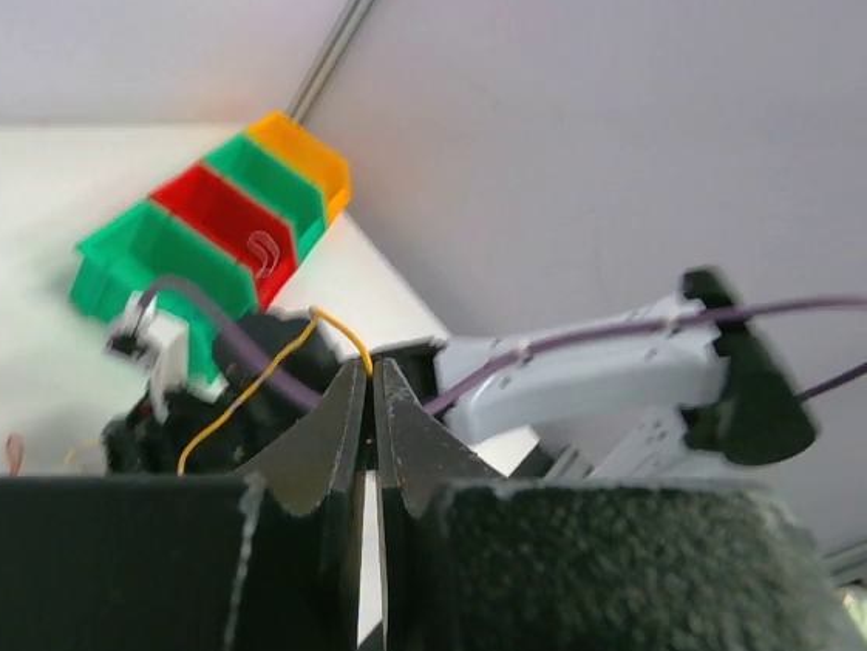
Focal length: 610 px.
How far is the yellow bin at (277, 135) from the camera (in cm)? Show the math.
Real size ~ 18.0 cm
Edge pixels: (267, 115), (346, 202)
Size in pixels = sqrt((346 - 267)**2 + (202 - 115)**2) = 118 px
Depth = focal length * real size / size in pixels = 610 * 18.0 / 118 = 93.1 cm
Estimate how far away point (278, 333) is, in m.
0.37
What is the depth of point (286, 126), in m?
0.96
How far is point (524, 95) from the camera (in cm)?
86.1
